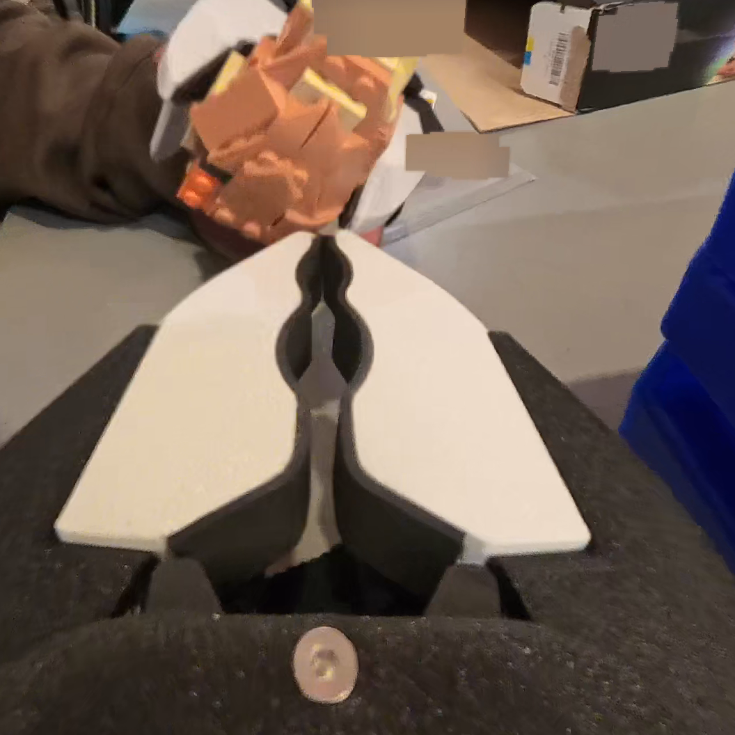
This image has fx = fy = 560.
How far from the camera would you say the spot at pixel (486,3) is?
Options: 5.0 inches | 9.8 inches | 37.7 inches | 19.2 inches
19.2 inches
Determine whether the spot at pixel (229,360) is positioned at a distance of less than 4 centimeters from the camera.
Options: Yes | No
No
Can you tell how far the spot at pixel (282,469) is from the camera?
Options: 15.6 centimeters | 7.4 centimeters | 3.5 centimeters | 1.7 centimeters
7.4 centimeters
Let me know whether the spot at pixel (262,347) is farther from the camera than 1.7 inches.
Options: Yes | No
Yes
